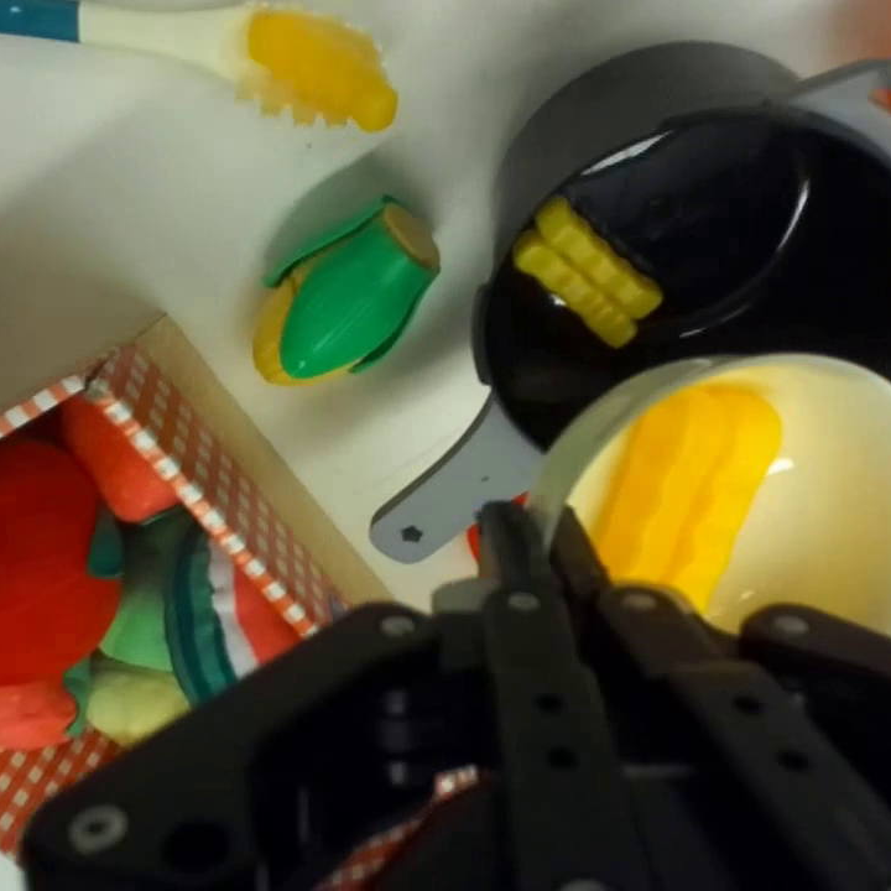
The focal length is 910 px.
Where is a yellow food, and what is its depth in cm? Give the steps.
Position in the image: (687, 483)
Edge pixels: (619, 454), (747, 512)
Size in the image = √((747 - 619)² + (512 - 454)²) = 141 px
Physical size ≈ 2.8 cm
Distance = focal length · physical size / size in the image = 910 · 2.8 / 141 = 18.1 cm
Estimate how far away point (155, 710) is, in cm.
37.0
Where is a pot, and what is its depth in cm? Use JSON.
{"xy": [835, 279], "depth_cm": 27.9}
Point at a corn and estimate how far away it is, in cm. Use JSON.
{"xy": [353, 297], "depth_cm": 29.0}
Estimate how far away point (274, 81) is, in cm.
28.0
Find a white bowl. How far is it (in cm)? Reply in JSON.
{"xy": [859, 520], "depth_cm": 18.1}
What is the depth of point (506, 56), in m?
0.285
